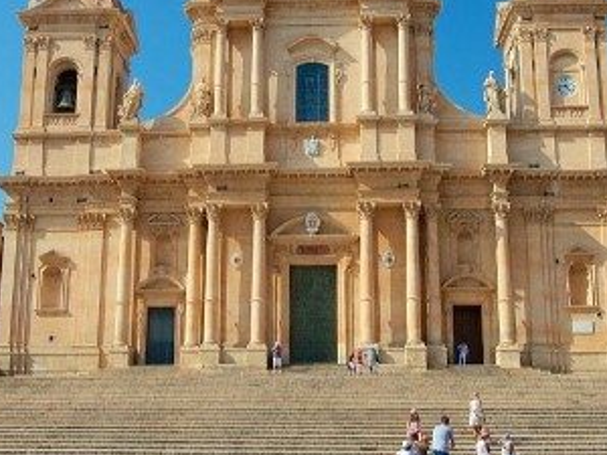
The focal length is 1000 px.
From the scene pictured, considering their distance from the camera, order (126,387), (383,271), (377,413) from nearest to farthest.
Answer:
(377,413) → (126,387) → (383,271)

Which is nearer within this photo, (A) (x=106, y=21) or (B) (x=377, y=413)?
(B) (x=377, y=413)

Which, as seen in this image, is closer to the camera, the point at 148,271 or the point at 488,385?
the point at 488,385

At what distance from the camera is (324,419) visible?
22.2 meters

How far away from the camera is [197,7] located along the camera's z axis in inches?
1416

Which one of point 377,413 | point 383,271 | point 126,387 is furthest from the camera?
point 383,271

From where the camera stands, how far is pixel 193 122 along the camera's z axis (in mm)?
34284

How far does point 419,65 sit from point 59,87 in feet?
43.0

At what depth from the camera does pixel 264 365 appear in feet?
104

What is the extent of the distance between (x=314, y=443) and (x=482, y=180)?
614 inches

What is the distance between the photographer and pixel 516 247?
33.5 m

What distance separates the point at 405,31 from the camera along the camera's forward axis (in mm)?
34364

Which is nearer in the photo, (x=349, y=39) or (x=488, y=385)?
(x=488, y=385)

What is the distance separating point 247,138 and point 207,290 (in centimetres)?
532

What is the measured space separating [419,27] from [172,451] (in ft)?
67.7

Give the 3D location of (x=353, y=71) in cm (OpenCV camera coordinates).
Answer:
(173, -543, 3477)

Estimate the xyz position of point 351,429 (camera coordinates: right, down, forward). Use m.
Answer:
(1.02, 4.34, 21.40)

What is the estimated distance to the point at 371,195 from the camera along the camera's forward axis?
107ft

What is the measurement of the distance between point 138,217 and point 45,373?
6021 mm

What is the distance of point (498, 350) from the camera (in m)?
32.0

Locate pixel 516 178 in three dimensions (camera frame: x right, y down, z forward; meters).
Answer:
(7.23, -1.65, 33.76)

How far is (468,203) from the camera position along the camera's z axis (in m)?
33.7

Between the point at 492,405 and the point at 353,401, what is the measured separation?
3.41 m
